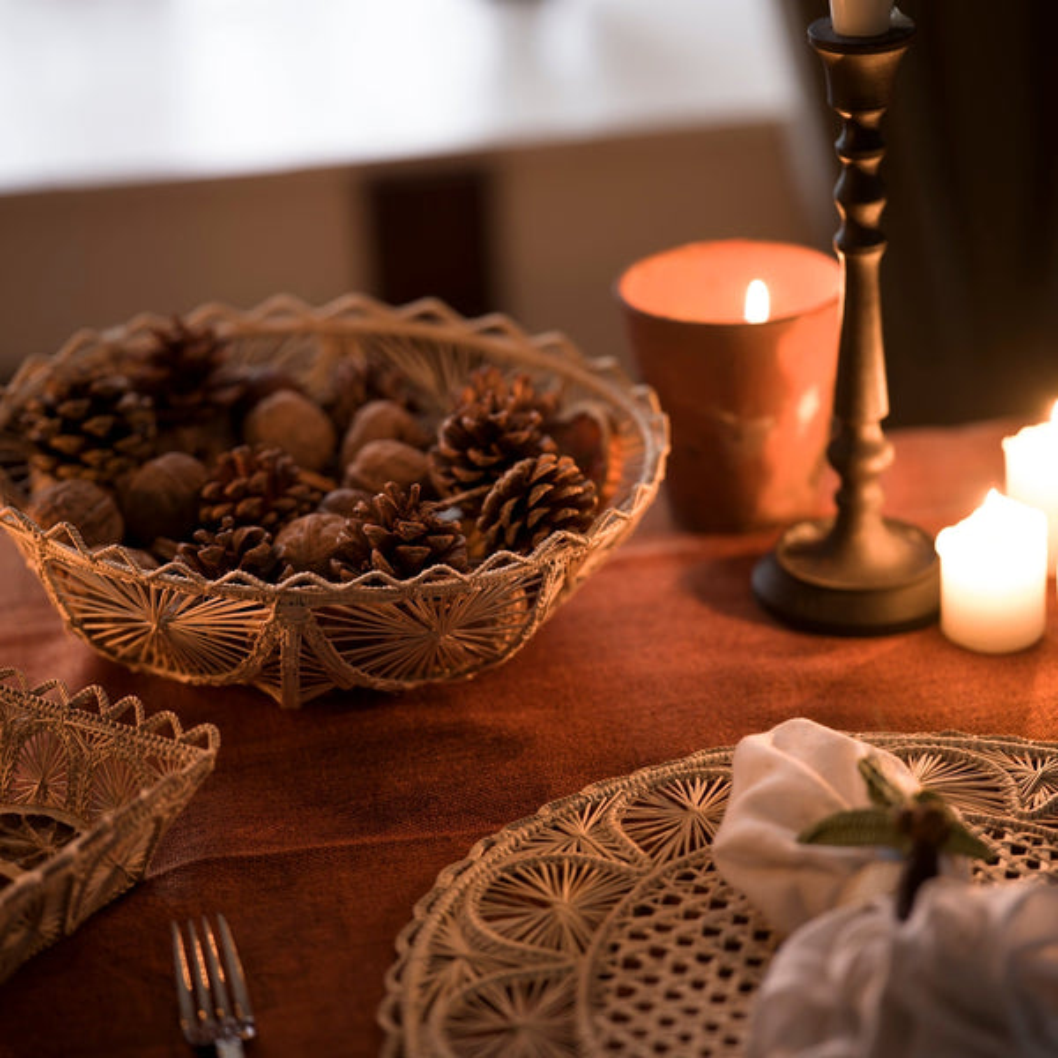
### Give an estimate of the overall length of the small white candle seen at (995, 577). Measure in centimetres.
6.5 cm.

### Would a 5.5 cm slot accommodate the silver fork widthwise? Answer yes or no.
Yes.

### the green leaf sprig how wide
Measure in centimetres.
4.0 cm.

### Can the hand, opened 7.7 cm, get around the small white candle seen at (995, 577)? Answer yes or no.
Yes.

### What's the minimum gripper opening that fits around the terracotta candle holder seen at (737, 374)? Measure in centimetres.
8.5 cm.

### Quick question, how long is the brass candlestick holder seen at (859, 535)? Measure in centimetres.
25.3 cm.

